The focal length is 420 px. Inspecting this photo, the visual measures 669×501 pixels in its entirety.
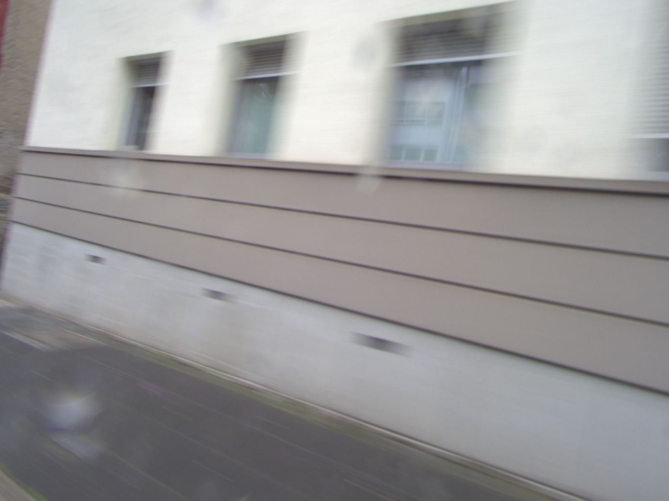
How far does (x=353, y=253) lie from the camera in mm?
3985

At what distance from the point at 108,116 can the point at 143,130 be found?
0.57m

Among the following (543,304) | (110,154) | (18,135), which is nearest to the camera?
(543,304)

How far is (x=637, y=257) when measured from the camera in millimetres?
2925

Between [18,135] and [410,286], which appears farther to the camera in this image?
[18,135]

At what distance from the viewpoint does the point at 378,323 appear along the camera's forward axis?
12.5 ft

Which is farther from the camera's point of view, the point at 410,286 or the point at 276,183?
the point at 276,183

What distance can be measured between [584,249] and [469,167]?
47.7 inches

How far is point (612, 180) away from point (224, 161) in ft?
12.5

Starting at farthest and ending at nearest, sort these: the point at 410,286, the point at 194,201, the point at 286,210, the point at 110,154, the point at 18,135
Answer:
the point at 18,135 → the point at 110,154 → the point at 194,201 → the point at 286,210 → the point at 410,286

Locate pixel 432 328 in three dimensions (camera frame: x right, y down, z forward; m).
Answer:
(0.82, 0.63, 3.52)

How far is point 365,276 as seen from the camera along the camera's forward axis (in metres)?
3.88

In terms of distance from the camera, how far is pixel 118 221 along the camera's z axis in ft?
19.1

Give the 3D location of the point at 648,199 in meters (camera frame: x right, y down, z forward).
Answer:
(2.16, -0.34, 2.96)

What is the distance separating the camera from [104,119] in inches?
248

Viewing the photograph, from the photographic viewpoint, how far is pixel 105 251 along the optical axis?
597 cm

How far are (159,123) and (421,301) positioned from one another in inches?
170

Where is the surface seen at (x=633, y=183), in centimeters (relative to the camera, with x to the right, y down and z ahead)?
(208, -45, 298)

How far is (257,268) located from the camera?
14.8 feet

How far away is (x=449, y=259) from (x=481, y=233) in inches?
12.7

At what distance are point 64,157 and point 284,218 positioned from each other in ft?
15.2

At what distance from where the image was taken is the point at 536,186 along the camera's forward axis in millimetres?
3283

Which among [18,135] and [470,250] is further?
[18,135]
